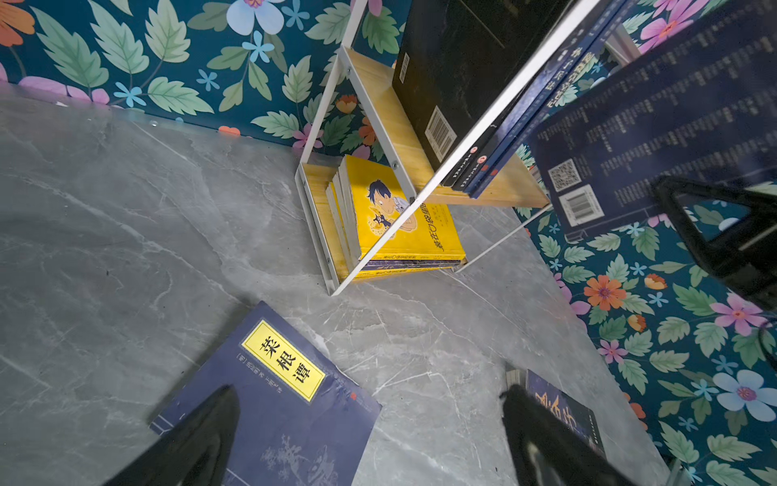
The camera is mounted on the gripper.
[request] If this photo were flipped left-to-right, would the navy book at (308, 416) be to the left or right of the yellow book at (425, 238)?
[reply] right
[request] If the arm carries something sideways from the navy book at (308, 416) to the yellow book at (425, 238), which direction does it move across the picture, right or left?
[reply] right
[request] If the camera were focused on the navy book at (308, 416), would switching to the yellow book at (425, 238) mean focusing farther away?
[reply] yes
